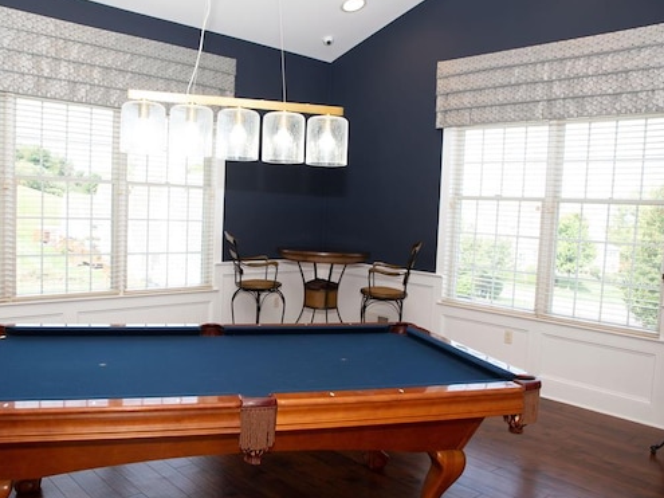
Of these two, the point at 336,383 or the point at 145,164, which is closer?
the point at 336,383

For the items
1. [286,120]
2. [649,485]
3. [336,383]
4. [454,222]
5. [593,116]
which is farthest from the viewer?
[454,222]

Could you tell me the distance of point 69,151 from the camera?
452cm

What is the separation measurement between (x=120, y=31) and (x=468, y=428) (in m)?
4.19

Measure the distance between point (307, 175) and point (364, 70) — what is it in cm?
122

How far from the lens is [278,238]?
6.01m

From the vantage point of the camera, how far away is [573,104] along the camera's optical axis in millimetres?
4427

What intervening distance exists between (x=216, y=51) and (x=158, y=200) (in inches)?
59.6

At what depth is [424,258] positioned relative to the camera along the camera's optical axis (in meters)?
5.41

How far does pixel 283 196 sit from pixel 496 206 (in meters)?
2.17

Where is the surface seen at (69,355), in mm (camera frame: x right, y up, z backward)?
(-1133, -456, -2400)

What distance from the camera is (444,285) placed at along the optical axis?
17.3 ft

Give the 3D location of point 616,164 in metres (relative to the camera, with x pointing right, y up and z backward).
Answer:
(2.08, 0.62, -4.33)

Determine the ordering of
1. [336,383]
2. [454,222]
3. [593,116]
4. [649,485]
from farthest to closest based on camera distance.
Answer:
[454,222]
[593,116]
[649,485]
[336,383]

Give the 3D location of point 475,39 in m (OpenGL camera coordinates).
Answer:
(1.23, 1.80, -5.05)

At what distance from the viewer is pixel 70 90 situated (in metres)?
4.41

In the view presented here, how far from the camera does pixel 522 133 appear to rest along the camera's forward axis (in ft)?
15.8

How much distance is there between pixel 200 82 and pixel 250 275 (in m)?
1.92

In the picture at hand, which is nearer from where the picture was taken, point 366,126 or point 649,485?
point 649,485

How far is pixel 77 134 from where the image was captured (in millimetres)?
4564

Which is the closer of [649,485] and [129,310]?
[649,485]

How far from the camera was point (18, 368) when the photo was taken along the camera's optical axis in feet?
7.12

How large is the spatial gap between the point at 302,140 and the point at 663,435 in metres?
3.17
